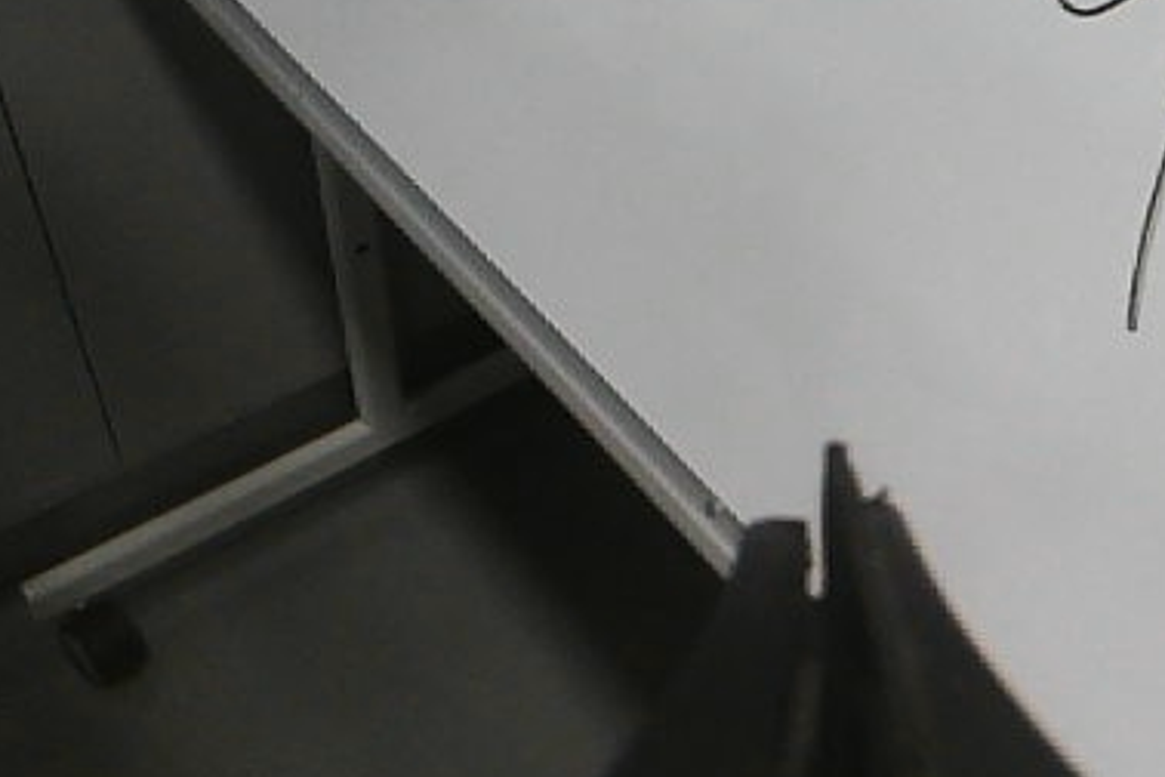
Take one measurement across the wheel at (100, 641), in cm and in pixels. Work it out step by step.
Actual size: about 6.6 cm
Edges: (78, 607), (124, 677)
Size in the image = sqrt((124 - 78)^2 + (677 - 607)^2) = 84 px
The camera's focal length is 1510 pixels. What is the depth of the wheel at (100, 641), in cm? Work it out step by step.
Depth = focal length * actual size / size in the image = 1510 * 6.6 / 84 = 118.6 cm
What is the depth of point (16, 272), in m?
1.024
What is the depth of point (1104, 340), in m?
0.413
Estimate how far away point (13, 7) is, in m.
0.907
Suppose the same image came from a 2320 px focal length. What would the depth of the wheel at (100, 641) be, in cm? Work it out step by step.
Depth = focal length * actual size / size in the image = 2320 * 6.6 / 84 = 182.3 cm
